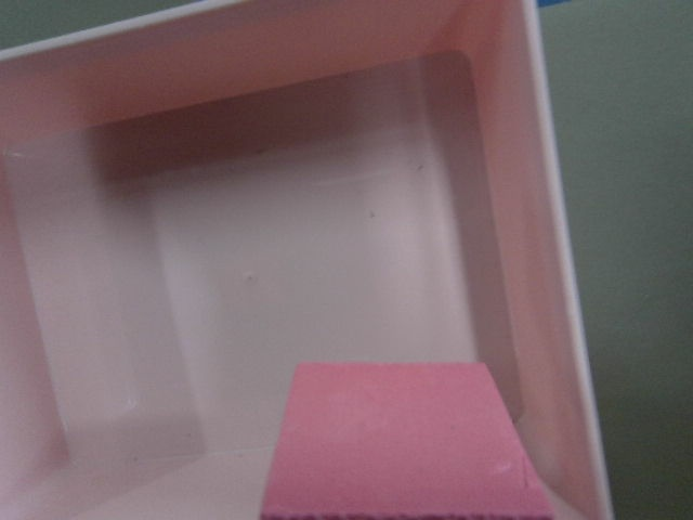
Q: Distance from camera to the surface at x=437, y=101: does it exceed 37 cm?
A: no
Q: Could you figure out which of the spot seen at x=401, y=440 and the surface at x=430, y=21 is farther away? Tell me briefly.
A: It's the surface at x=430, y=21.
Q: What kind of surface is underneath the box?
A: The box is on a plain, dull grey-green surface.
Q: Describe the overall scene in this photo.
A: A pale pink, open box with rounded inner corners is seen from above on a dull grey-green surface, with shadows falling across its inside. A darker pink, flat-faced piece, probably part of the gripper, juts in from the bottom edge. A small bit of blue shows at the top right.
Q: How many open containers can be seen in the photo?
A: Just one.
